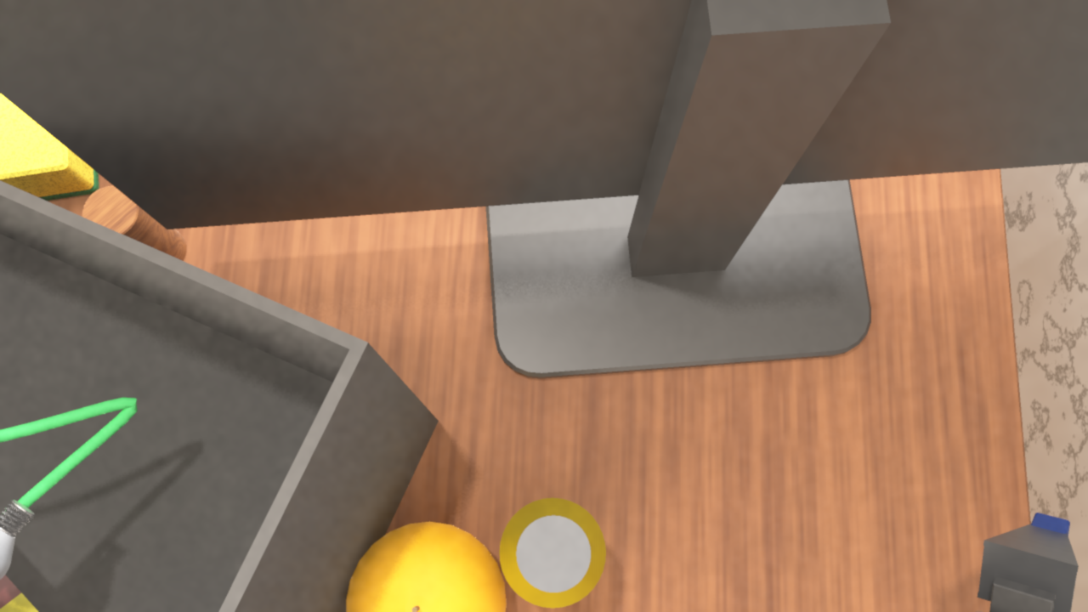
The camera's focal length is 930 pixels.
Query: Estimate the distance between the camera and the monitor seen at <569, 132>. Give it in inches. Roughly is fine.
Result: 16
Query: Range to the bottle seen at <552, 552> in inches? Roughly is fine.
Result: 15
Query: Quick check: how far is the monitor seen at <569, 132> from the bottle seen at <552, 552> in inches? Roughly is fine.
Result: 7
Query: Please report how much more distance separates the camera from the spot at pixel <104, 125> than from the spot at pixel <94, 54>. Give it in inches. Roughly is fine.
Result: 2
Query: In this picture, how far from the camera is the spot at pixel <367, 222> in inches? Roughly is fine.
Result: 22
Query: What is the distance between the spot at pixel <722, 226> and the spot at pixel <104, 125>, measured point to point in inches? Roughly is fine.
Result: 11
